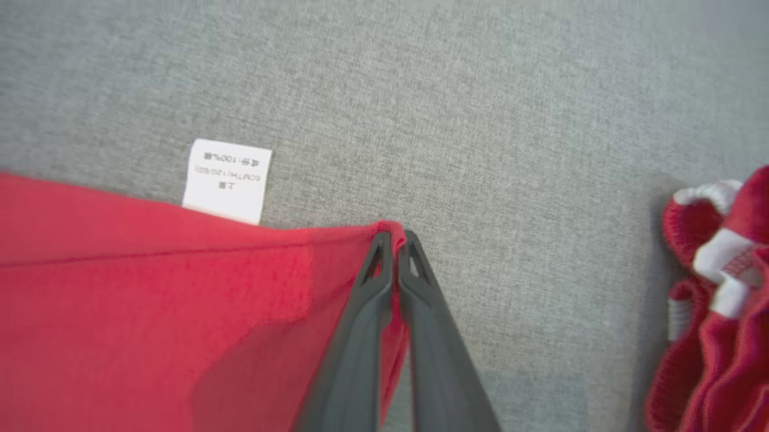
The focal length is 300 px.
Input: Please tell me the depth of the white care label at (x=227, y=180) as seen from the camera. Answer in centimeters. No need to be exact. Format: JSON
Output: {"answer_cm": 10}
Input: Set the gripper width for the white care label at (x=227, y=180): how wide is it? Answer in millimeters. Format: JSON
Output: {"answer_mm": 26}
